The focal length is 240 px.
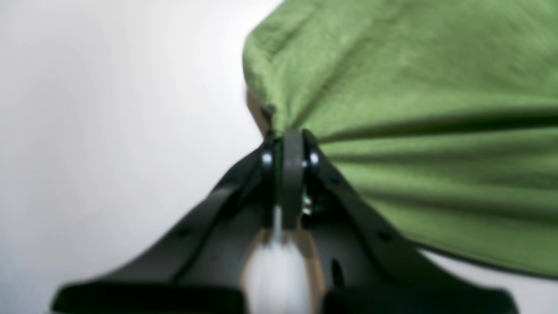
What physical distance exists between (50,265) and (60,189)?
0.128 ft

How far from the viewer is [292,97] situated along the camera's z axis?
12.6 centimetres

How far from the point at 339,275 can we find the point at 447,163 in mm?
89

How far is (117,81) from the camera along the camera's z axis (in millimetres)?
131

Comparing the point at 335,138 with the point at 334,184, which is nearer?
the point at 334,184

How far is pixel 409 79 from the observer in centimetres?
13.4

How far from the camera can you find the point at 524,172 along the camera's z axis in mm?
120

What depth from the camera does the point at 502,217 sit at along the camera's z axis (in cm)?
12.1

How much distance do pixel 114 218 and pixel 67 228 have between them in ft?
0.09

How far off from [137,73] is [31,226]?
3.90 inches

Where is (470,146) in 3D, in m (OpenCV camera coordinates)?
(0.097, -0.007, 0.122)

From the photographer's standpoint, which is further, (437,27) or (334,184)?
(437,27)

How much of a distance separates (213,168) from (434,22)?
0.499 ft

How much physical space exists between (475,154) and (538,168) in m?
0.03

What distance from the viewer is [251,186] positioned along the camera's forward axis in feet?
0.28

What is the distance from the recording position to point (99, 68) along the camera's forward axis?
0.13 meters

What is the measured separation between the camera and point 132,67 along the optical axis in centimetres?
13.3

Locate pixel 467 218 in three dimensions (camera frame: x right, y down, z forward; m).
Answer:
(0.095, 0.030, 0.121)

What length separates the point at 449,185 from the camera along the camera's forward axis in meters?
0.12

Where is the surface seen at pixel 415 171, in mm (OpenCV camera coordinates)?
(69, 6, 124)
